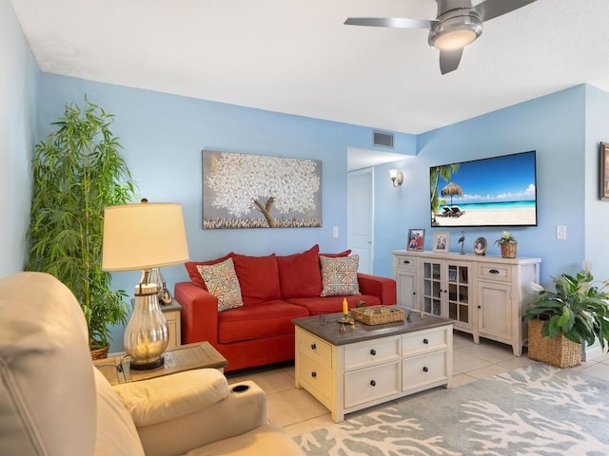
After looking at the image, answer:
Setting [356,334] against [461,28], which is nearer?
[461,28]

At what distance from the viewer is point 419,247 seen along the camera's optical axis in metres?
4.52

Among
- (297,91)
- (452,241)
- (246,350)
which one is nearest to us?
(246,350)

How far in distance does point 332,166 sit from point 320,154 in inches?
8.6

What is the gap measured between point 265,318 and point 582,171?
122 inches

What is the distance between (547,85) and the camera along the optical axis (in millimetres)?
3160

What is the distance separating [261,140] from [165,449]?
3123 millimetres

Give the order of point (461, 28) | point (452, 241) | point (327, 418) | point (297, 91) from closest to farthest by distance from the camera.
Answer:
point (461, 28), point (327, 418), point (297, 91), point (452, 241)

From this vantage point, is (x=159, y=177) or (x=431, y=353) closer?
(x=431, y=353)

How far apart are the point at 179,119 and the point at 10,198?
1.69 metres

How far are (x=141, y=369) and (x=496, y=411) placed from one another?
213cm

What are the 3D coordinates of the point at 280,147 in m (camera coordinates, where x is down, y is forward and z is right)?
(-0.89, 3.91, -0.27)

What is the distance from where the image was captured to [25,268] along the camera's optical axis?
2.42 m

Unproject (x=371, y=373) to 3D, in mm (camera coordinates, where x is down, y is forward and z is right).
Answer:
(942, 2271, 433)

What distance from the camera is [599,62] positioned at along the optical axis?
2717mm

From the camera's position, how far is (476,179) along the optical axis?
12.9 feet

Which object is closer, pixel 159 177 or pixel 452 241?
pixel 159 177

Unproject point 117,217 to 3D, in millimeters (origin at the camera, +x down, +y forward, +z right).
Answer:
(-46, 1484, -788)

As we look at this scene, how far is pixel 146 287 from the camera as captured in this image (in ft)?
5.25

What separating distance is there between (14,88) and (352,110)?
9.50 ft

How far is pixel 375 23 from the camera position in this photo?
5.94ft

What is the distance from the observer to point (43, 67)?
111 inches

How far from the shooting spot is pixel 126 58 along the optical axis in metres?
2.66
